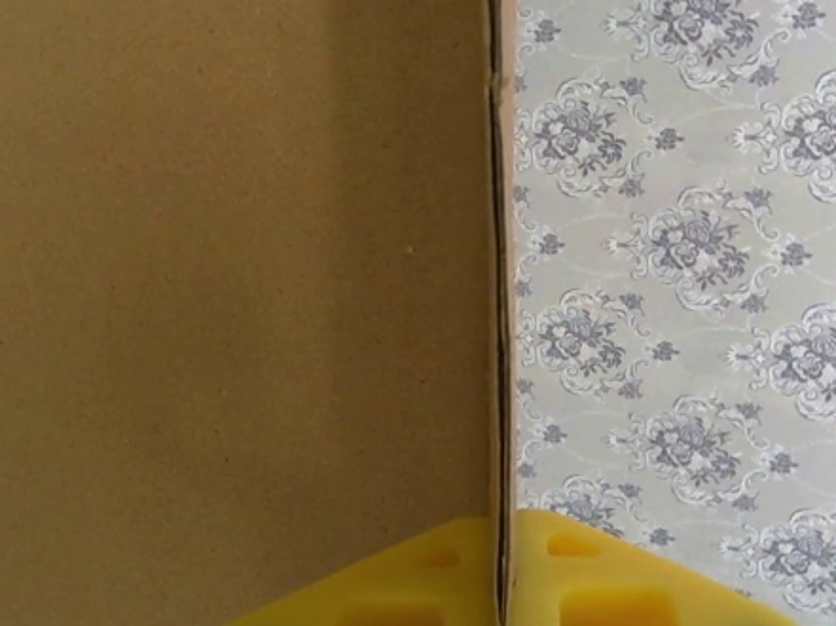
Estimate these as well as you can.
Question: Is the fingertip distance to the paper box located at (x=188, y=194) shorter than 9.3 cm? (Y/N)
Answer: Y.

